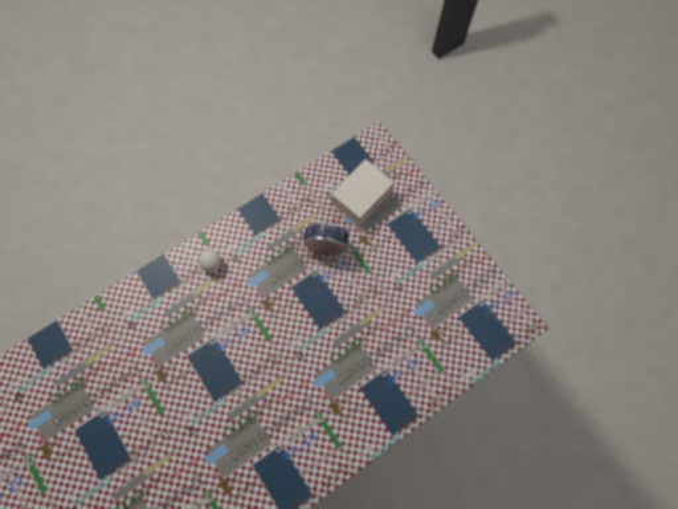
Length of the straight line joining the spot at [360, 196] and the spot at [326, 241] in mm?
Around 124 mm.
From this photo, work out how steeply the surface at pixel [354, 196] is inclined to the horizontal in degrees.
Around 0 deg.
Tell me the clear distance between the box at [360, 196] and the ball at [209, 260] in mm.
Around 241 mm.
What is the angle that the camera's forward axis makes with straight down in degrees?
Around 18 deg.
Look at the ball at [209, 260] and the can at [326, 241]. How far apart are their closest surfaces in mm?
Around 159 mm.
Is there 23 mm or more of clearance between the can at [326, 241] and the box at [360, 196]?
Yes.
